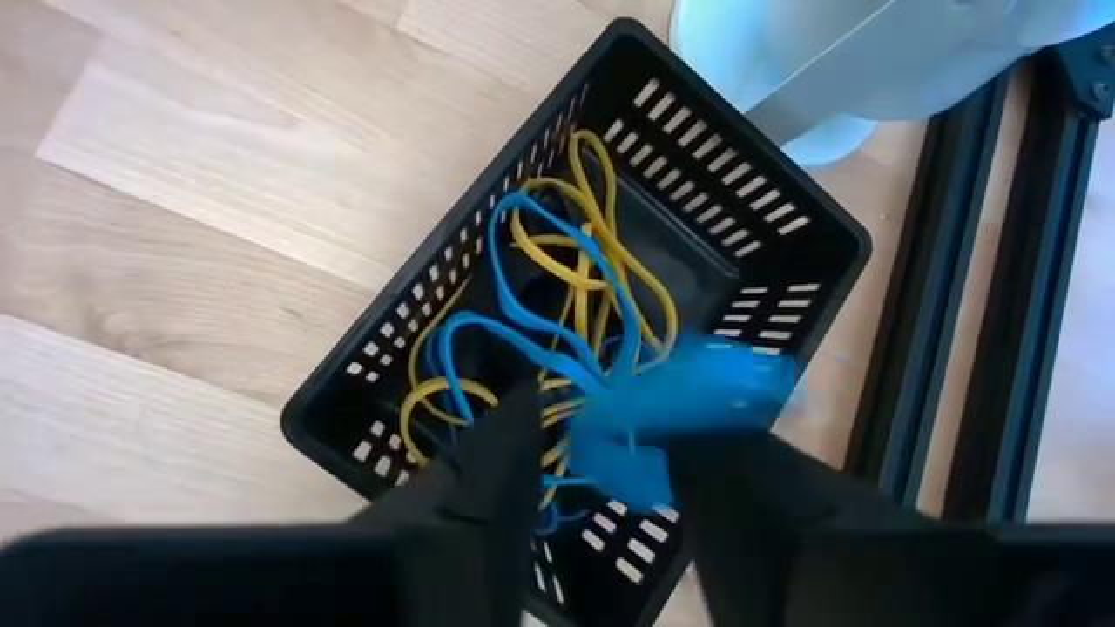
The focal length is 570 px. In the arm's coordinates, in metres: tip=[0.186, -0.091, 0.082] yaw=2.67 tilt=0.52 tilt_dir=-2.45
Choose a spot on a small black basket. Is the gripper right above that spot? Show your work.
Small black basket: at (575, 331)
Where the gripper would land: (521, 393)
Offset right in the picture ~ 0.011 m
Offset up in the picture ~ 0.019 m
Picture right, in the arm's axes = (cos(yaw), sin(yaw)) = (cos(2.67), sin(2.67)) = (-0.891, 0.454)
Picture up, in the arm's axes = (-sin(yaw), cos(yaw)) = (-0.454, -0.891)
Move = offset right * picture right + offset up * picture up = 0.011 * (-0.891, 0.454) + 0.019 * (-0.454, -0.891) = (-0.018, -0.012) m
Goal = tip + move = (0.186, -0.091) + (-0.018, -0.012) = (0.168, -0.103) m
Distance to move = sqrt((-0.018)**2 + (-0.012)**2) = 0.022 m
Lined up (within 0.02 m)? 0.022 >= 0.02, so no
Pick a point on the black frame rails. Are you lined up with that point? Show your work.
Black frame rails: at (976, 349)
Where the gripper would land: (521, 393)
Offset right in the picture ~ 0.216 m
Offset up in the picture ~ 0.019 m
Picture right, in the arm's axes = (cos(yaw), sin(yaw)) = (cos(2.67), sin(2.67)) = (-0.891, 0.454)
Picture up, in the arm's axes = (-sin(yaw), cos(yaw)) = (-0.454, -0.891)
Move = offset right * picture right + offset up * picture up = 0.216 * (-0.891, 0.454) + 0.019 * (-0.454, -0.891) = (-0.201, 0.081) m
Goal = tip + move = (0.186, -0.091) + (-0.201, 0.081) = (-0.015, -0.010) m
Distance to move = sqrt((-0.201)**2 + 0.081**2) = 0.217 m
Lined up (within 0.02 m)? 0.217 >= 0.02, so no
